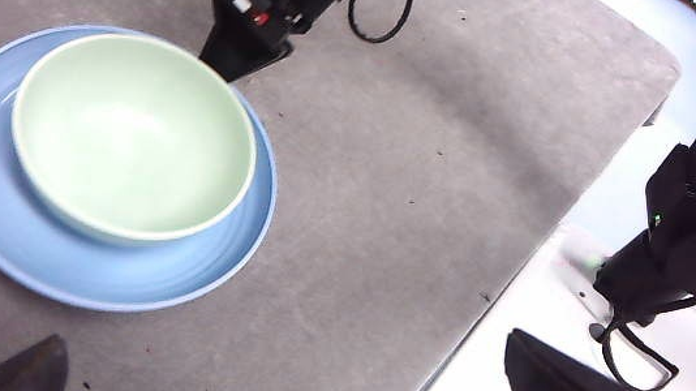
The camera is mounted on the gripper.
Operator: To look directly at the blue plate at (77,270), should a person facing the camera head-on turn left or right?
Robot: Right.
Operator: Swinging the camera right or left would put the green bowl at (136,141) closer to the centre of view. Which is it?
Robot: Left.
